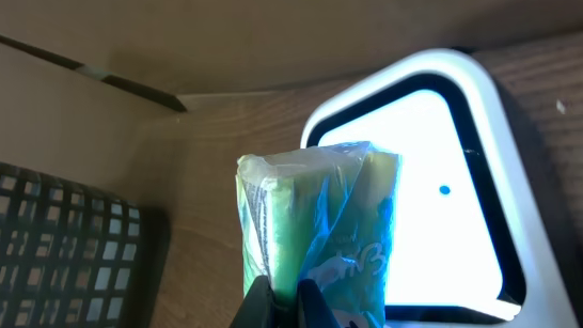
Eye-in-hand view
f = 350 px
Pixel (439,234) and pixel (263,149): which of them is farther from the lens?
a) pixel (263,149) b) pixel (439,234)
a

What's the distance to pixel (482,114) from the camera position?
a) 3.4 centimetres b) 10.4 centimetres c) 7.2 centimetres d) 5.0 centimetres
b

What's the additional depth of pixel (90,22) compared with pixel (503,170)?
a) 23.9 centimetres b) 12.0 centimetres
a

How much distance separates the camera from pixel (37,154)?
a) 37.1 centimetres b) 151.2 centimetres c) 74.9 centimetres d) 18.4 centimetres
c

